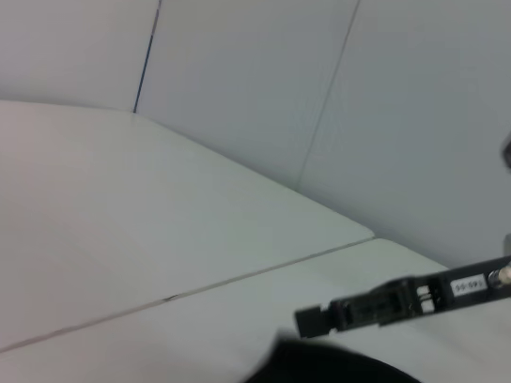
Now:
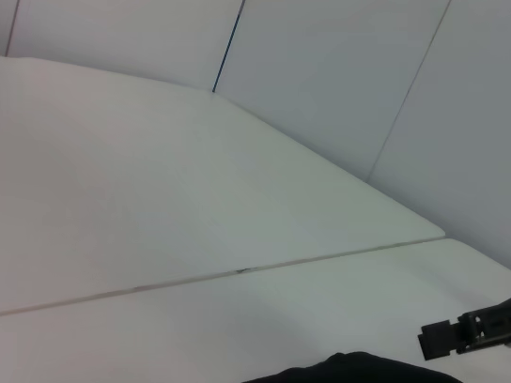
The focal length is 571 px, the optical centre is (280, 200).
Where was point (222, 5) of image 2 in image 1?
[134, 25]
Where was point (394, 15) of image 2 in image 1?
[305, 26]
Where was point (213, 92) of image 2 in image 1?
[134, 113]
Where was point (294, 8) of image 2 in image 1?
[208, 24]
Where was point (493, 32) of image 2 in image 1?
[399, 37]
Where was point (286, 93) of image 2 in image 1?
[208, 108]
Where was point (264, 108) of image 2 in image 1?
[188, 125]
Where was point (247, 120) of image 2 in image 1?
[171, 139]
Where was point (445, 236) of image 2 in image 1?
[374, 236]
